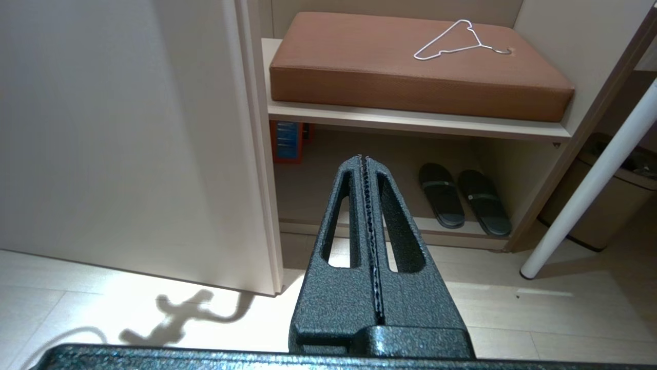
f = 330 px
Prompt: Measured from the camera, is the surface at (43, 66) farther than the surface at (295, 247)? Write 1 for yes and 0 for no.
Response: 0

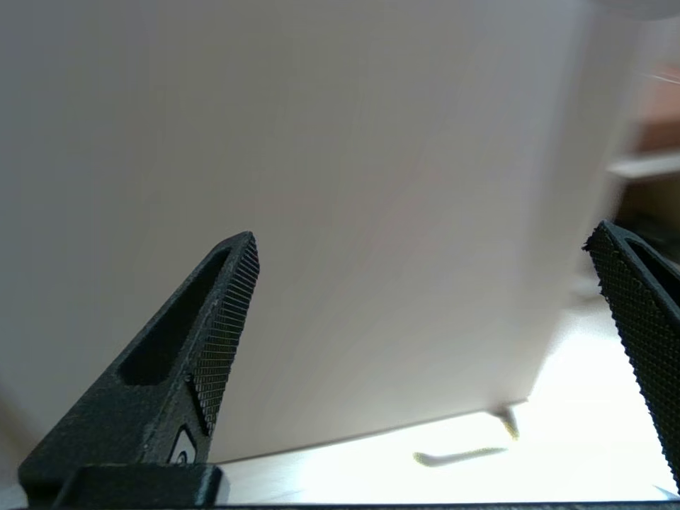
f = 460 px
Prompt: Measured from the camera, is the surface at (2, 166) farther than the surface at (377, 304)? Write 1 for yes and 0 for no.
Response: 0

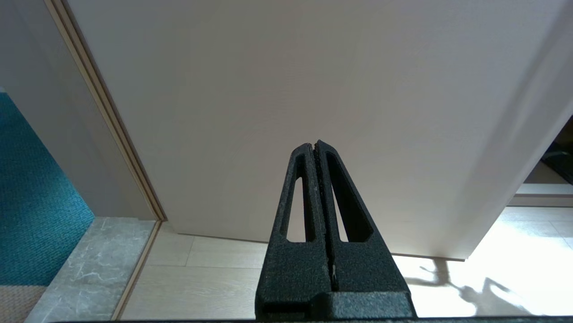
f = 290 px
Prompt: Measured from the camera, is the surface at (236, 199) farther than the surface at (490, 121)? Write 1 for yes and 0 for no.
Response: 1

